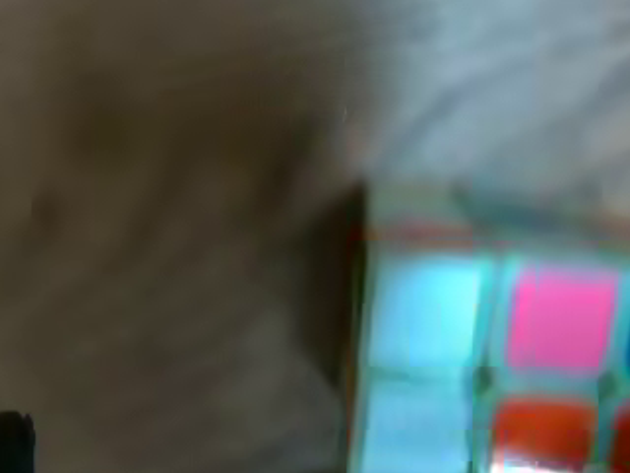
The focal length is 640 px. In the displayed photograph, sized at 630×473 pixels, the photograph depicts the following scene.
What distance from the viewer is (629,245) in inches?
5.68

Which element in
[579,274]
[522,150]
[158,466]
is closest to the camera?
[579,274]

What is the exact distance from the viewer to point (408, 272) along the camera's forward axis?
0.09 metres

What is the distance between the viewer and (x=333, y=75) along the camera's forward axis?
0.453ft

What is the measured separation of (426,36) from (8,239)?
10.5 cm

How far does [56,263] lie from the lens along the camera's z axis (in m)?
0.15

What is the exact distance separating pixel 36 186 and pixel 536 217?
4.49 inches

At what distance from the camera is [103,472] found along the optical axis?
166mm

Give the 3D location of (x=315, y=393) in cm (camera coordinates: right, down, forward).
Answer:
(0.0, 3.8, 15.7)

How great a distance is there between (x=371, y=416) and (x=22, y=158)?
0.328 feet

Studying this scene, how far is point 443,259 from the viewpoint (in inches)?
3.52

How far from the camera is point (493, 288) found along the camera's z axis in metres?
0.09

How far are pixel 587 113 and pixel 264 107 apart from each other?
0.234 ft

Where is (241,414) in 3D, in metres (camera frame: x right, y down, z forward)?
(-0.018, 0.044, 0.160)

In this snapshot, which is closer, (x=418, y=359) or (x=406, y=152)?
(x=418, y=359)

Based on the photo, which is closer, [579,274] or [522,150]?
[579,274]

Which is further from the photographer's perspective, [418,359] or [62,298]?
[62,298]

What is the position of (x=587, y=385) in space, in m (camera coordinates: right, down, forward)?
(0.040, 0.022, 0.092)

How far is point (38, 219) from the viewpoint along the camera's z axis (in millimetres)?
150

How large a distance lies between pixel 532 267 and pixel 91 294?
0.11 metres

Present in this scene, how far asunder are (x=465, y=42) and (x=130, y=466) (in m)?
0.13

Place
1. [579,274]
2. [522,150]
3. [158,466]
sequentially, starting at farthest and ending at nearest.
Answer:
[158,466] → [522,150] → [579,274]

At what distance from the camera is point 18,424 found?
0.312ft
